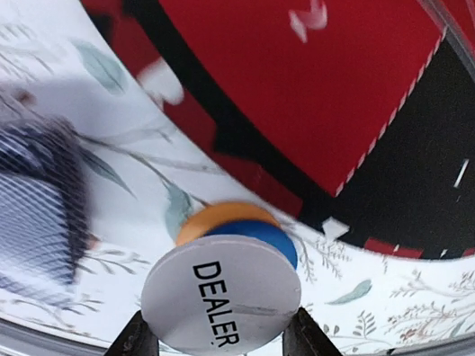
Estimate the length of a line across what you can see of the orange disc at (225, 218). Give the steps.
Actual size ≈ 3.6 cm
Edges: (182, 227), (267, 211)
Apparent size = √((267 − 182)² + (227 − 211)²) = 86 px
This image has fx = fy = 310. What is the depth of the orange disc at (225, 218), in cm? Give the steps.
Depth = focal length × actual size ÷ apparent size = 310 × 3.6 ÷ 86 = 13.0 cm
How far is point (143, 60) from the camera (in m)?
0.10
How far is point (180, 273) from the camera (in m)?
0.08
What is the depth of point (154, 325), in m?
0.08
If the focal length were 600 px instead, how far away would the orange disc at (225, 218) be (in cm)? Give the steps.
Depth = focal length × actual size ÷ apparent size = 600 × 3.6 ÷ 86 = 25.1 cm
